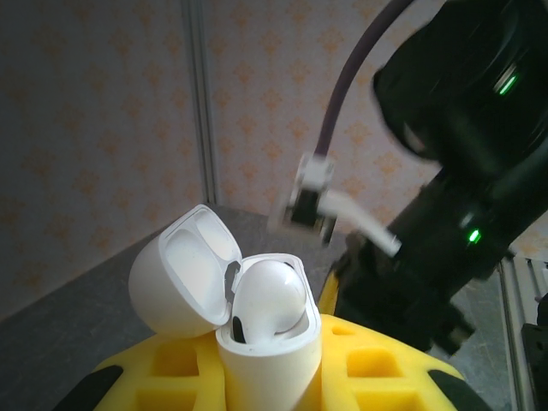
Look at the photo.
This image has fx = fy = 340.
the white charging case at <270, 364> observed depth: 5.7 cm.
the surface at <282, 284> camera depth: 6.4 cm.
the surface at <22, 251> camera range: 57.2 cm.
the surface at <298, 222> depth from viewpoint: 19.5 cm.
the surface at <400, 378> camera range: 5.9 cm.
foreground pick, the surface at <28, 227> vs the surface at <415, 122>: The surface at <415, 122>.
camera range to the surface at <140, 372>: 6.0 cm.
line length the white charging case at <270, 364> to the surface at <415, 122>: 12.6 cm.
